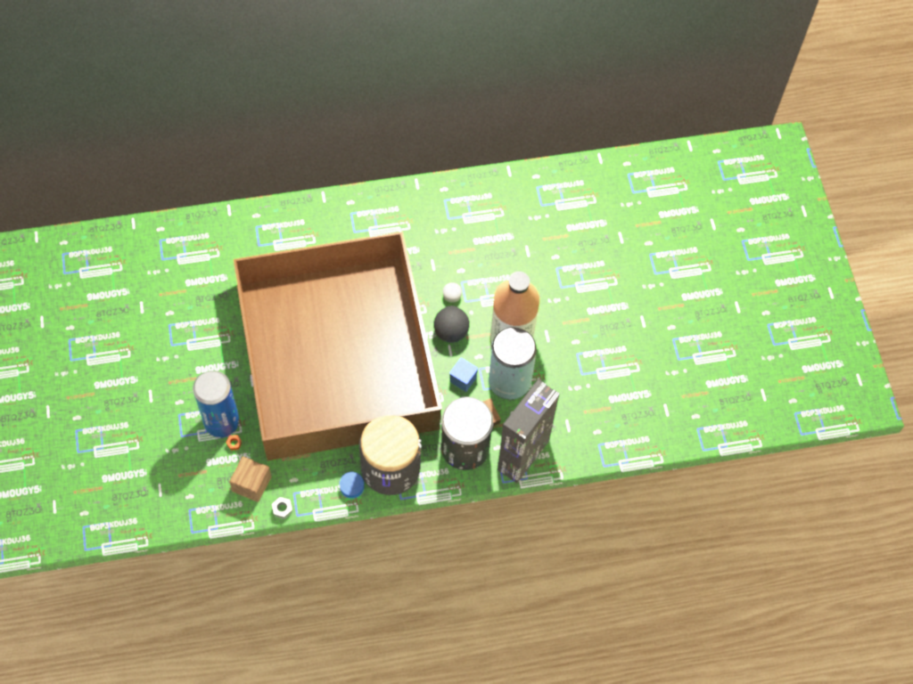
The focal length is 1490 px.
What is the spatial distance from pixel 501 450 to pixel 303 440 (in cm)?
29.0

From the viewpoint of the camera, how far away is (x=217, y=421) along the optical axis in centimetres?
217.5

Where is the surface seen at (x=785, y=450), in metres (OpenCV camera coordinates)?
(0.503, 0.165, 2.274)

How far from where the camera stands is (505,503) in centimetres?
310.4

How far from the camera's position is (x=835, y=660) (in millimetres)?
2976

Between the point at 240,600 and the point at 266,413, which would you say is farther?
the point at 240,600

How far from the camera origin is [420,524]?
3.079 meters

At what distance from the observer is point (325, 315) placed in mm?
2326

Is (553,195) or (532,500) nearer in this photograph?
(553,195)

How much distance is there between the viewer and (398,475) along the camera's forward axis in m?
2.125

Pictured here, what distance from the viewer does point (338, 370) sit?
2285mm

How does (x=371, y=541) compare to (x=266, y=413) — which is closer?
(x=266, y=413)

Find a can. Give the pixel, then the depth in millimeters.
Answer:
[216, 403], 2120 millimeters

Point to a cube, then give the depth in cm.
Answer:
(463, 375), 225.6 cm

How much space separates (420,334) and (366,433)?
0.699ft

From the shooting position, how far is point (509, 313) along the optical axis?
2.181 meters

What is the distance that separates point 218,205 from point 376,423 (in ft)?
1.691

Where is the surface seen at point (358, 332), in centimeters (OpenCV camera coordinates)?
(-15.2, -1.5, 231.5)

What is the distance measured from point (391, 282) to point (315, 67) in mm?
355
